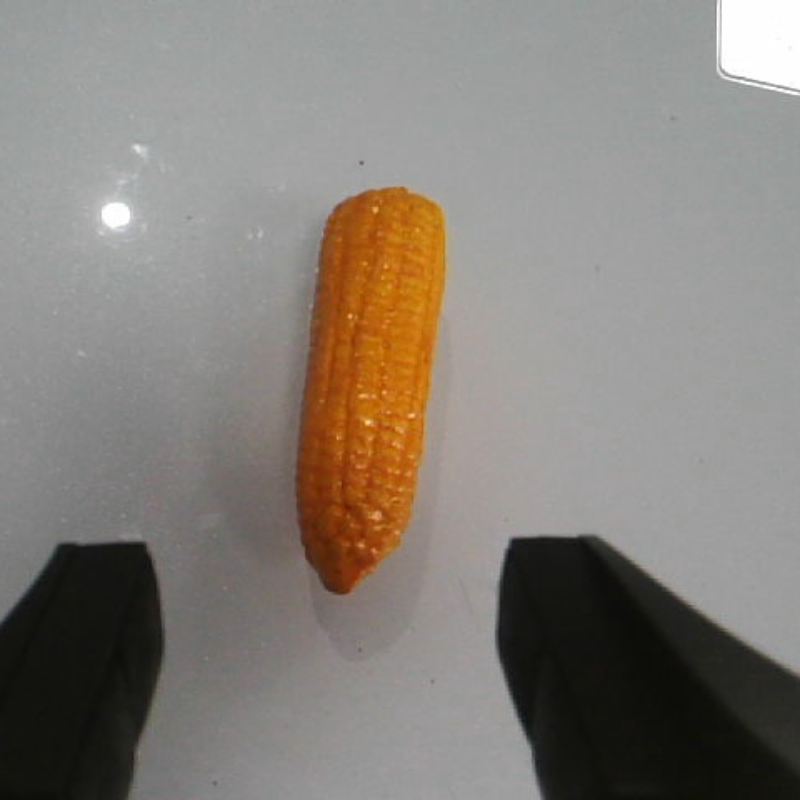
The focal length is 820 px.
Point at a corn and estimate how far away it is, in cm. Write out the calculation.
Pixel: (379, 290)
Edge pixels: (340, 593), (392, 189)
Apparent size = √((392 − 340)² + (593 − 189)²) = 407 px
True size ≈ 13.3 cm
Depth = focal length × true size ÷ apparent size = 820 × 13.3 ÷ 407 = 26.8 cm
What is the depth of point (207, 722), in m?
0.249
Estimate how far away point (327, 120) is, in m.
0.335
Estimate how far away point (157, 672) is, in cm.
11.0
